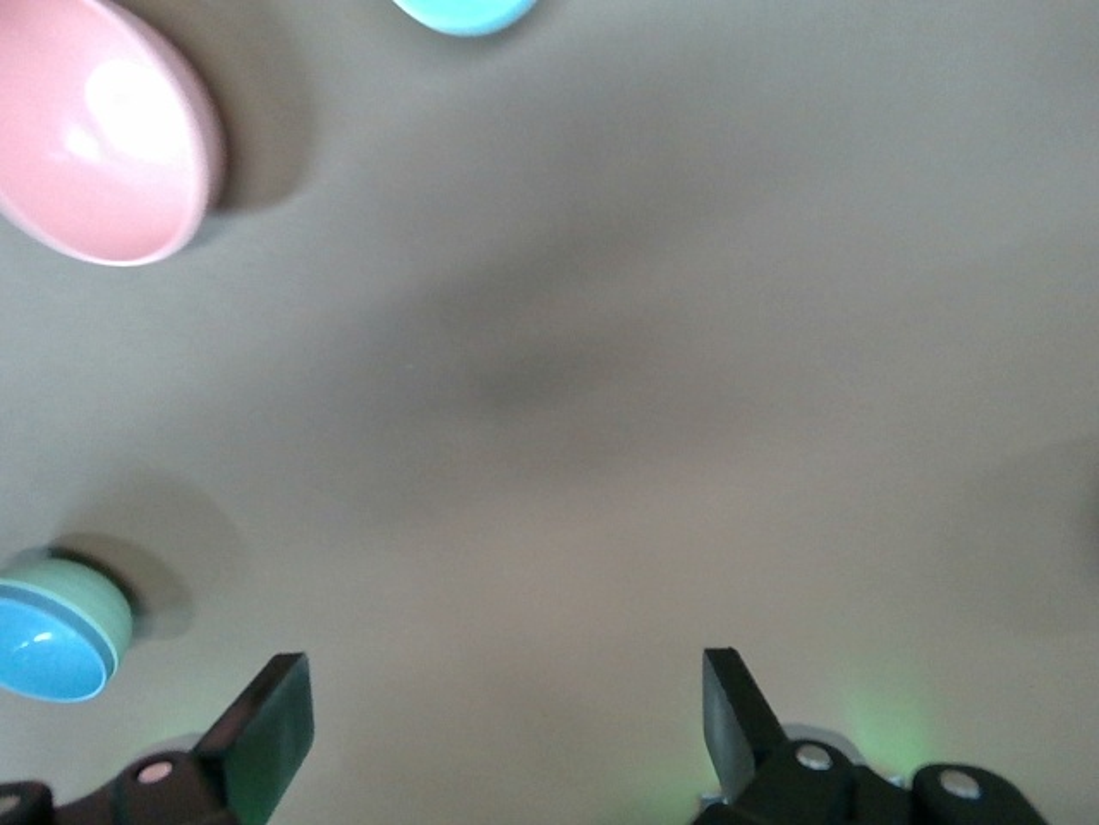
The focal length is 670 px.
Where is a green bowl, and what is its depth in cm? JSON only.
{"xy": [90, 593], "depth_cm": 55.7}
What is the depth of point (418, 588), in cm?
54.9
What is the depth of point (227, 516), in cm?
53.9
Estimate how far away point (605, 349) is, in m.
0.408
